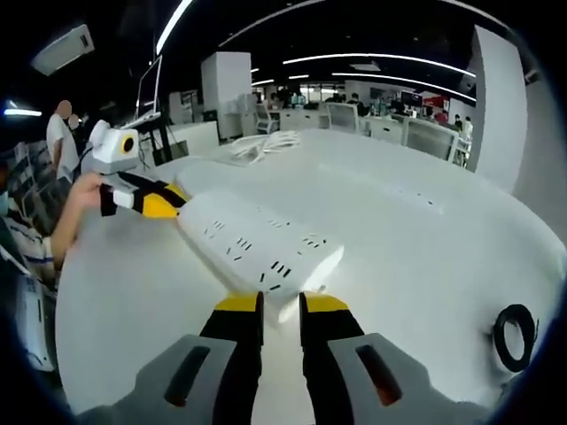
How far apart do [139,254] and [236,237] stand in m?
0.150

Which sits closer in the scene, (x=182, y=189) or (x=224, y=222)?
(x=224, y=222)

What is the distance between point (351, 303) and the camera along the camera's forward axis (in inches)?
5.92

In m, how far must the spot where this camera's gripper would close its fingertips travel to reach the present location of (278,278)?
0.019

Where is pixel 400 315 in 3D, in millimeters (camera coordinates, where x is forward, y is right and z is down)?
(130, 110, 99)

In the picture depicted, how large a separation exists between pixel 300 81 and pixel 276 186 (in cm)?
567.9

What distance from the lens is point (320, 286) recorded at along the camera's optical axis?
0.522ft

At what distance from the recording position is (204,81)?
12.693 feet

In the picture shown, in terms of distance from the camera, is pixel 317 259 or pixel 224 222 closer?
pixel 317 259

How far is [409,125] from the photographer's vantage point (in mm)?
1072

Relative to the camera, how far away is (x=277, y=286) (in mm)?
136

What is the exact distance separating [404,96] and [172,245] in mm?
5512

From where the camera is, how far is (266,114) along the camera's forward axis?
312.1 cm

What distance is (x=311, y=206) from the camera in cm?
29.4

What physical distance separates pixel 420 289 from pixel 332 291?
10.4 centimetres

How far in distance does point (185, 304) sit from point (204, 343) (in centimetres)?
11.8

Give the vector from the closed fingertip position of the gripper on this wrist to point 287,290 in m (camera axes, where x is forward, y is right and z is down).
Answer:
(0.004, -0.008, 0.005)

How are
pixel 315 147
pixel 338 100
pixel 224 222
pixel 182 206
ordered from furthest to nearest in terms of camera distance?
pixel 338 100
pixel 315 147
pixel 182 206
pixel 224 222

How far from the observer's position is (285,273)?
143mm

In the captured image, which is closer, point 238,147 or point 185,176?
point 185,176

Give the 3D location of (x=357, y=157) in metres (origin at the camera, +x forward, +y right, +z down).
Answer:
(0.515, 0.224, -0.161)

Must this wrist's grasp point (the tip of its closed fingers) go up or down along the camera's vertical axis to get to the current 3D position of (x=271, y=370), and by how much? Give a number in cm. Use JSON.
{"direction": "down", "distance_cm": 6.2}

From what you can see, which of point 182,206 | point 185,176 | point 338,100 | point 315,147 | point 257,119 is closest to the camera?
point 182,206

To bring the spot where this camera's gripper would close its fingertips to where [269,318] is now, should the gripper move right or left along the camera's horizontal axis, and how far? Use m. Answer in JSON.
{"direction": "left", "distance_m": 0.022}

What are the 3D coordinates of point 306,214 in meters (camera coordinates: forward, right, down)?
(0.275, 0.034, 0.006)

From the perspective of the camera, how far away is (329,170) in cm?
43.2

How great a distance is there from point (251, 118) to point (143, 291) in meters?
4.028
